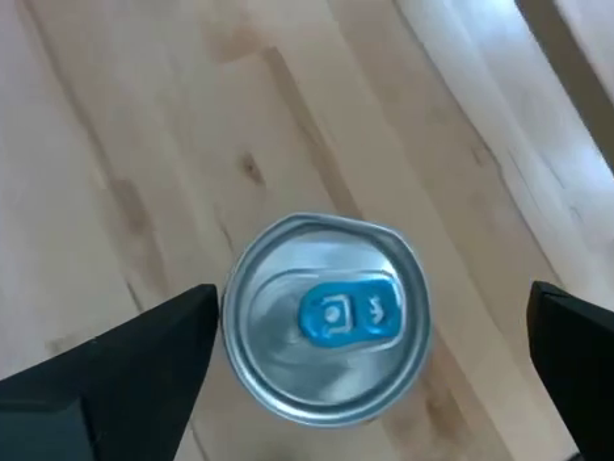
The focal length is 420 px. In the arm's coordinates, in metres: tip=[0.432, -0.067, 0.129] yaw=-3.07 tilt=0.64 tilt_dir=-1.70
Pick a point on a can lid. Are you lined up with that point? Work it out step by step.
Can lid: at (323, 319)
Spot straight below the gripper: (374, 307)
Offset right in the image: about -0.013 m
Offset up in the image: about -0.003 m
Image right, in the arm's axes = (cos(yaw), sin(yaw)) = (cos(-3.07), sin(-3.07)) = (-0.997, -0.072)
Image up, in the arm's axes = (-sin(yaw), cos(yaw)) = (0.072, -0.997)
Move = offset right * image right + offset up * image up = -0.013 * (-0.997, -0.072) + (-0.003) * (0.072, -0.997) = (0.013, 0.004) m
Target = tip + move = (0.432, -0.067) + (0.013, 0.004) = (0.445, -0.063) m
Length of the move = sqrt(0.013^2 + 0.004^2) = 0.014 m
Lined up (within 0.02 m)? 0.014 < 0.02, so yes
